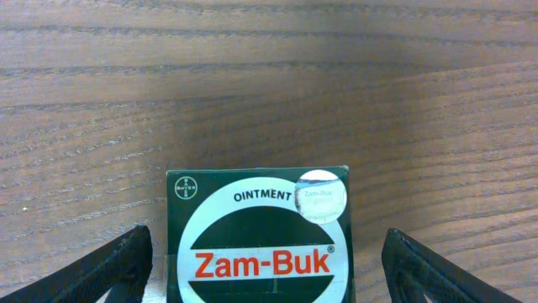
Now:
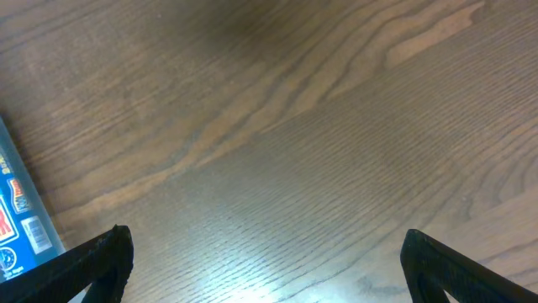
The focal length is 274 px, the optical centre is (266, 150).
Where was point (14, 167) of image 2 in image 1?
out of view
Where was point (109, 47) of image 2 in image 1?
out of view
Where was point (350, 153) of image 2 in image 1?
out of view
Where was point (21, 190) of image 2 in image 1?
out of view
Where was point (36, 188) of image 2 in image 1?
out of view
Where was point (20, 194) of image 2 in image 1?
out of view
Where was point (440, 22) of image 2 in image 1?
out of view
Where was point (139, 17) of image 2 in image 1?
out of view
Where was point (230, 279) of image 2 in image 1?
out of view
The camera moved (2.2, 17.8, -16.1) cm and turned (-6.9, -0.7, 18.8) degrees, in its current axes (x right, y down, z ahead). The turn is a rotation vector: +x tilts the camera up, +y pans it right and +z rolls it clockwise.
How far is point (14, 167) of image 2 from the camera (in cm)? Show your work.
In image 1: out of view, so can't triangulate
Depth ~ 26.2 cm
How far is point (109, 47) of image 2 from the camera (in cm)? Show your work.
In image 1: out of view, so can't triangulate
Depth ~ 27.8 cm
